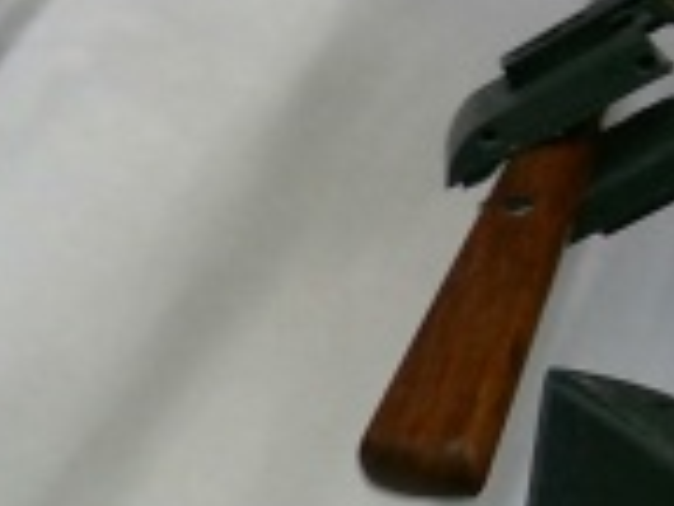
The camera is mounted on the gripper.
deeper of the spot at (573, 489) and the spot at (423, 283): the spot at (423, 283)
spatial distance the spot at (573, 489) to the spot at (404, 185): 19 cm
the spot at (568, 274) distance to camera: 28 cm
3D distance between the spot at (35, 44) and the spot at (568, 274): 15 cm
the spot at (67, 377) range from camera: 23 cm
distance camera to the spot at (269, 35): 30 cm
